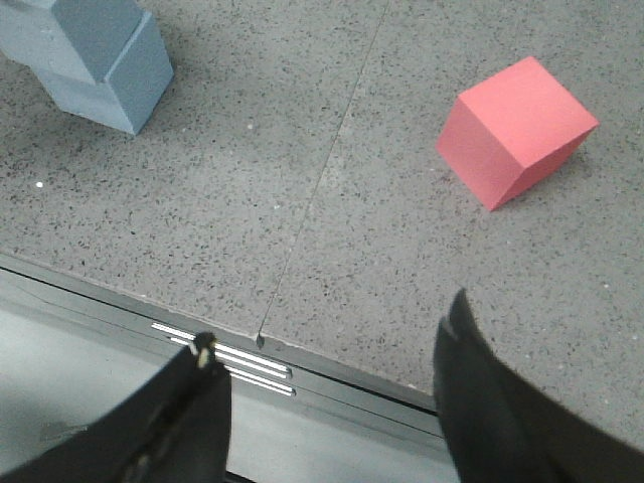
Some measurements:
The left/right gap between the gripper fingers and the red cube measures 4.4 inches right.
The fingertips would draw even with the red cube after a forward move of 7.9 inches.
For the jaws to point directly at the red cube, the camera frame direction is up.
